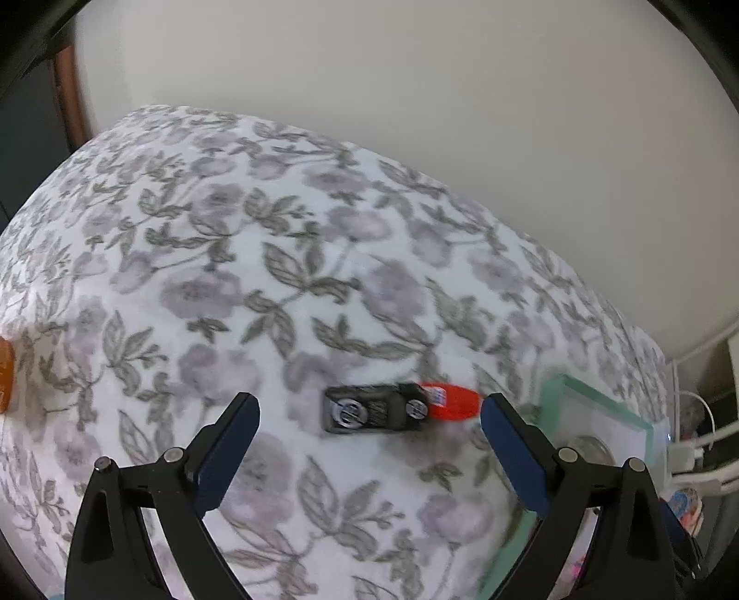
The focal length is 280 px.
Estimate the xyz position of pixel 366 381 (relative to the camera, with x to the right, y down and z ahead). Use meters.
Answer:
(-0.001, 0.048, 0.208)

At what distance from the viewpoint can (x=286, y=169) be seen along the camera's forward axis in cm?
29.8

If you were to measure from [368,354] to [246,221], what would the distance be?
0.176 meters

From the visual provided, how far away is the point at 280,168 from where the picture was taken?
29.8 centimetres

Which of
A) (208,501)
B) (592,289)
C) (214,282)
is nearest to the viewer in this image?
(208,501)

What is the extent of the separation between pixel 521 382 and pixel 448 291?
11.3 cm

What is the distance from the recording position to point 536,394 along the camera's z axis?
0.232m

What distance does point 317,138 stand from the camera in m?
0.341

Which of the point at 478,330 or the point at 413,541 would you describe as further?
the point at 478,330

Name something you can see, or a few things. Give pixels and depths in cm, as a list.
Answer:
- small black toy car [365,410]: 16.8 cm
- floral bedspread [231,277]: 22.3 cm

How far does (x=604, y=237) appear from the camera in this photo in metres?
0.291

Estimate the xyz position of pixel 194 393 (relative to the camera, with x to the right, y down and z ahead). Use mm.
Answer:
(-127, 56, 175)

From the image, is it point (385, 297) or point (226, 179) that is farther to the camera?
point (226, 179)

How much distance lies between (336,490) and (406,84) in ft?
1.405

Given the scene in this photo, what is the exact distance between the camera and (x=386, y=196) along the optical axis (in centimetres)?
30.5

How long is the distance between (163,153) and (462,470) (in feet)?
1.732

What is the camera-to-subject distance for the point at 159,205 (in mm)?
241

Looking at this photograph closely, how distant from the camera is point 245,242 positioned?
0.241 meters
